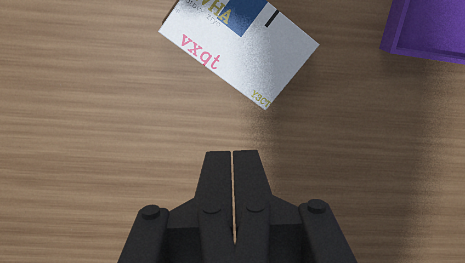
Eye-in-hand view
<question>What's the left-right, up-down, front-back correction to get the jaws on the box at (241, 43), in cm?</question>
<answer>1.1 centimeters right, then 0.5 centimeters up, then 21.4 centimeters forward</answer>
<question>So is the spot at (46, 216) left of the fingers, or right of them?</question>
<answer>left</answer>
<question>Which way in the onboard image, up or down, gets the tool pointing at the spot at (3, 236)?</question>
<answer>down</answer>
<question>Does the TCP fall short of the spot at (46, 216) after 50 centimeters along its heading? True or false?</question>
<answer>false</answer>
